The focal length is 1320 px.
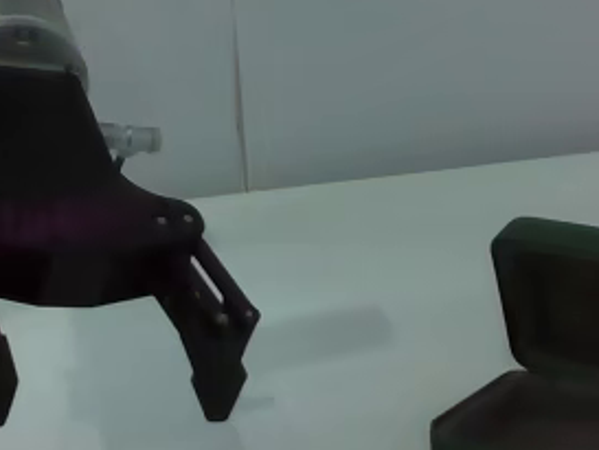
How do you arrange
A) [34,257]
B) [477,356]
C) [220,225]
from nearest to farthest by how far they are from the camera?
1. [34,257]
2. [477,356]
3. [220,225]

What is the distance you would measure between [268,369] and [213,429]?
57mm

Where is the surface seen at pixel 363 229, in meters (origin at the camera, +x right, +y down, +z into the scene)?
(0.036, 0.003, 0.760)

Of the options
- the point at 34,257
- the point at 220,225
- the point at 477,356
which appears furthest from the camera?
the point at 220,225

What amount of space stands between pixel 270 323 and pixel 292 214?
0.160m

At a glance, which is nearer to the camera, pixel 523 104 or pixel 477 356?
pixel 477 356

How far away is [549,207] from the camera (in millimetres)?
788

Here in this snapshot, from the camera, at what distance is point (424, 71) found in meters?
0.846

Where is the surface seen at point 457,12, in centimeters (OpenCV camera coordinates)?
(9.8, -13.3, 83.6)

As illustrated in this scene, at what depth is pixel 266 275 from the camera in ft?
2.287

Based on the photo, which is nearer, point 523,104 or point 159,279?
point 159,279

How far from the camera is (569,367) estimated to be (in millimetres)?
552

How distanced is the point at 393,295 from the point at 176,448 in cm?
18.1

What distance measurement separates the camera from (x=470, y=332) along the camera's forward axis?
622mm

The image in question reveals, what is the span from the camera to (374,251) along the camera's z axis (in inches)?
28.53

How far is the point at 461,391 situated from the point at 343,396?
5.0cm

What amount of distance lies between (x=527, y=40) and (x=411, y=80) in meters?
0.079

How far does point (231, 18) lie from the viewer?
79.9 centimetres

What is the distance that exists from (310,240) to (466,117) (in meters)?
0.175

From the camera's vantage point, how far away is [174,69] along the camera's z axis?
80.2 cm

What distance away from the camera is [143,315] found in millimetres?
649

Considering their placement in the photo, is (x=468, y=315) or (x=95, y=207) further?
(x=468, y=315)

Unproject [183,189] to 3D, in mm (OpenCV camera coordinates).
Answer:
(-73, -22, 831)
